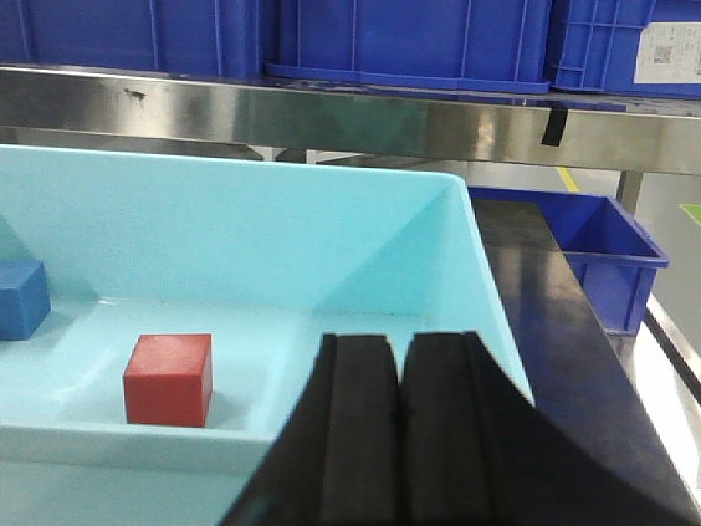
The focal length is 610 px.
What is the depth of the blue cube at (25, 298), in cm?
35.8
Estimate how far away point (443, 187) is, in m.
0.381
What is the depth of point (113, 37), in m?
0.647
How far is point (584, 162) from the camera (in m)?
0.611
